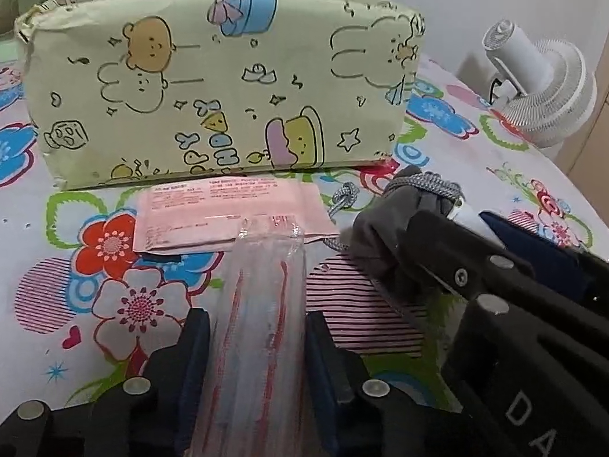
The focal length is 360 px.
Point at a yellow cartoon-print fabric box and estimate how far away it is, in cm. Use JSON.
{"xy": [156, 74], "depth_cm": 13.8}
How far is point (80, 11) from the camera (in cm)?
11.0
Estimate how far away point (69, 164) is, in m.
0.162
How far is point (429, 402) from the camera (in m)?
0.112
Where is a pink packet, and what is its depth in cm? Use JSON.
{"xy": [189, 216], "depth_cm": 16.0}
